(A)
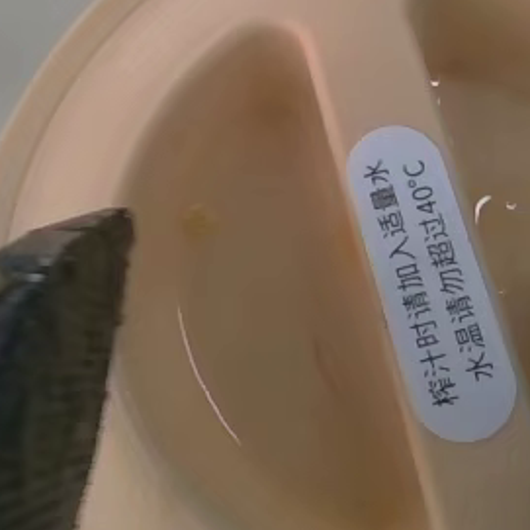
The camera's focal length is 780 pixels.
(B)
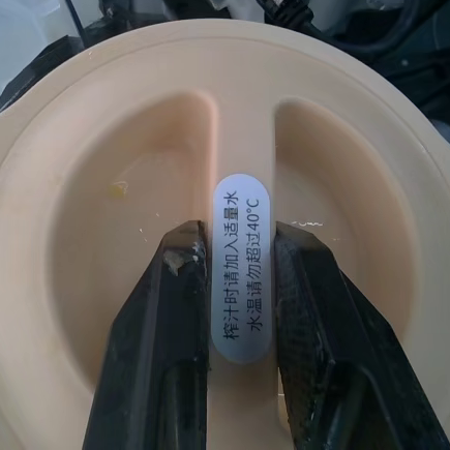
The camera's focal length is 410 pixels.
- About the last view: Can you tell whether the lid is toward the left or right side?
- Left
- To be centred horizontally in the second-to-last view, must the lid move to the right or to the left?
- Left
